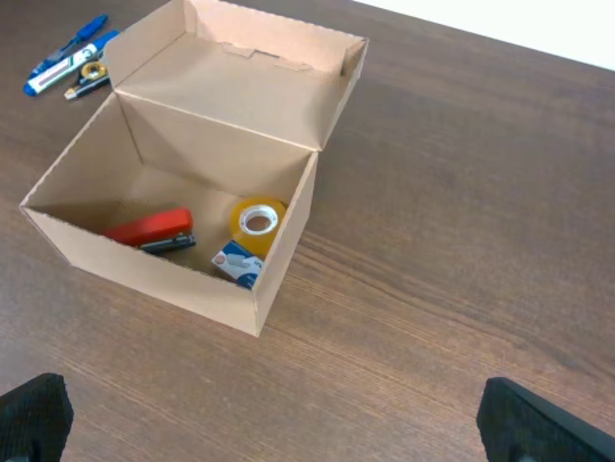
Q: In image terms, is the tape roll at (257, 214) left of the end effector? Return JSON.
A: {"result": true}
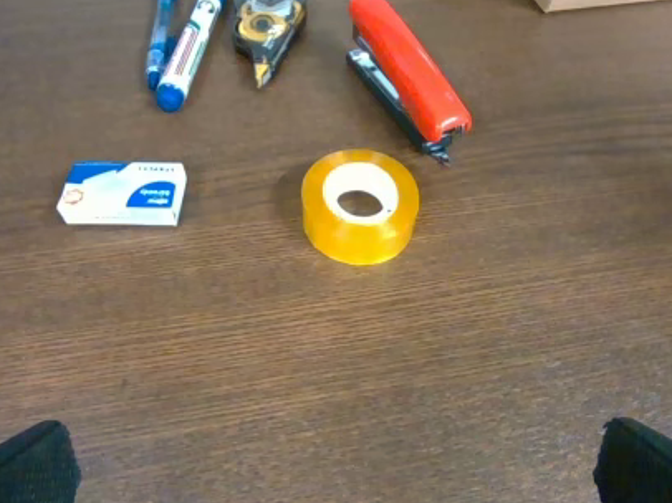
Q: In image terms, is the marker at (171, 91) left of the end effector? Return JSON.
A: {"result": true}
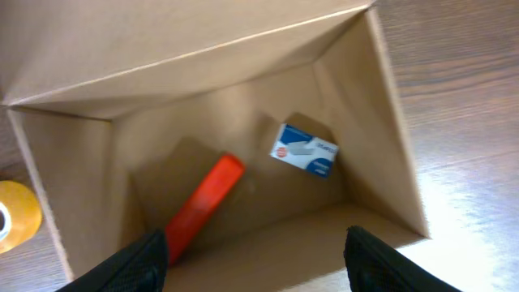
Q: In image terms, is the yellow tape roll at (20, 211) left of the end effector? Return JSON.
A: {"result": true}
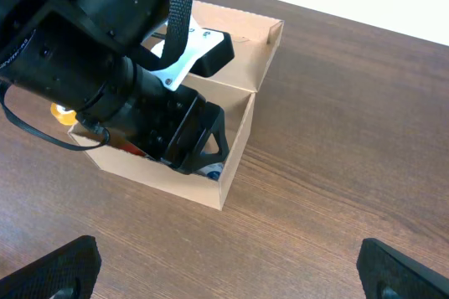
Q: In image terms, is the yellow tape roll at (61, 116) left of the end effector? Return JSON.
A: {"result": true}
